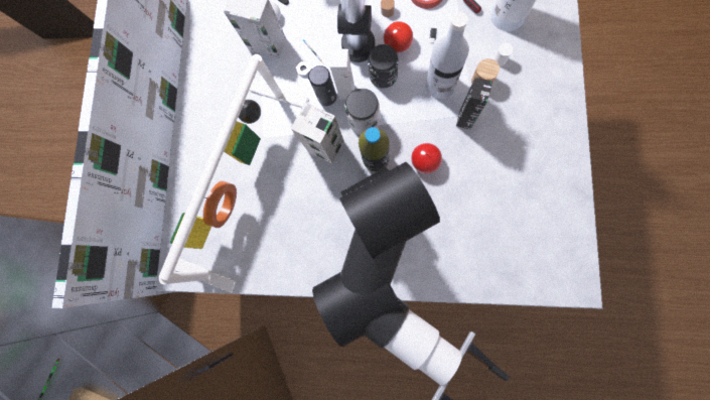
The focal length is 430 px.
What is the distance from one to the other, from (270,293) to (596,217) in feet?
4.24

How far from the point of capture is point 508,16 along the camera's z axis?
3.388ft

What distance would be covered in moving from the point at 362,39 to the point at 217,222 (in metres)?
0.56

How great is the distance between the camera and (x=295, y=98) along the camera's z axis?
109.9cm

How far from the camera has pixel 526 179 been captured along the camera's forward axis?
40.82 inches

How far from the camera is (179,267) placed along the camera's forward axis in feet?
3.48

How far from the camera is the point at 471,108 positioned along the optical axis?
931 millimetres

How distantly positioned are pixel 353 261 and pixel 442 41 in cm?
50.8

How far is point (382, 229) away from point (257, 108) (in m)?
0.52

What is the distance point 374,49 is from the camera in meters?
1.00

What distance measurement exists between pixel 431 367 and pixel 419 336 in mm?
48

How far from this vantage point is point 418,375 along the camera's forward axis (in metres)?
1.63

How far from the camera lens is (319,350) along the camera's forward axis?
1673 millimetres

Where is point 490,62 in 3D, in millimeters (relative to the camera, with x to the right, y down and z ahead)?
(322, -325, 1012)

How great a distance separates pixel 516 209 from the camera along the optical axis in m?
1.03

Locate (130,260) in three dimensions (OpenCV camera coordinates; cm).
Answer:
(-50.8, 13.6, 95.9)

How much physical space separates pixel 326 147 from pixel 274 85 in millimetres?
230

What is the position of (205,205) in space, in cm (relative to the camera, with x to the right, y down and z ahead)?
(-32.4, 1.1, 92.0)
